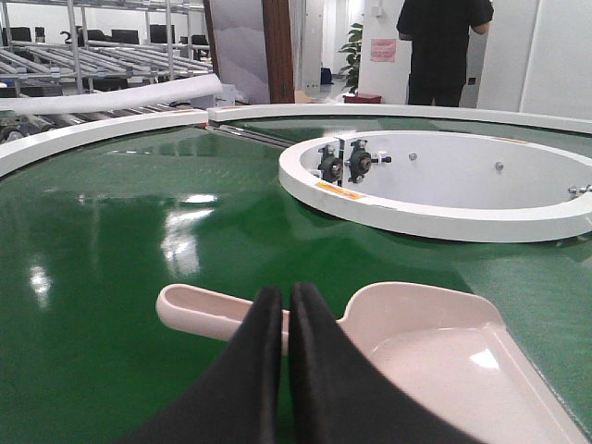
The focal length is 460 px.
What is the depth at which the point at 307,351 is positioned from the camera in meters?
0.084

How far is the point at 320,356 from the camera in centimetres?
8.1

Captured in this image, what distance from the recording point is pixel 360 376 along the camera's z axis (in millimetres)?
75

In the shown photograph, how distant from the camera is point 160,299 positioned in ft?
0.932

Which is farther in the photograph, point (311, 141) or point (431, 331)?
point (311, 141)

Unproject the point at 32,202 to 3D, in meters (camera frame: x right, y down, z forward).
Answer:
(-0.382, -0.003, 0.714)

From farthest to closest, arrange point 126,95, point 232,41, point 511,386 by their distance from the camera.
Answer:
point 232,41, point 126,95, point 511,386

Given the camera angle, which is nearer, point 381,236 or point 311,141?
point 381,236

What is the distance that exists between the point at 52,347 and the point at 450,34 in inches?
118.54

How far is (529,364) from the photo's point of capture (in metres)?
0.377

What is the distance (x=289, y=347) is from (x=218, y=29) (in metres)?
2.308

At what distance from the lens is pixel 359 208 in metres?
0.640

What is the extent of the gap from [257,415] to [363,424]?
15 mm

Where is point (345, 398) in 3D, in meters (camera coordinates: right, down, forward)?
(0.010, 0.029, 0.068)

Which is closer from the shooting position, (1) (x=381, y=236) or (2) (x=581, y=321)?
(2) (x=581, y=321)

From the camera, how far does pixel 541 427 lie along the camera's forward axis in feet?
1.043

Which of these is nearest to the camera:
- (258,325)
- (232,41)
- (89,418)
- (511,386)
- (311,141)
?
(258,325)

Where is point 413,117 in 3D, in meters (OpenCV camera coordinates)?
(0.498, -0.326, 1.711)

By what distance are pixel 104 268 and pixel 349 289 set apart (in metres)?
0.278

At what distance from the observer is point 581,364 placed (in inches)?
14.97

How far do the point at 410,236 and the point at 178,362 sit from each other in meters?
0.364

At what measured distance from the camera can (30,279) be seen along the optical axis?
0.490 m

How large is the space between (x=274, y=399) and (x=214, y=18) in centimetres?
235.5
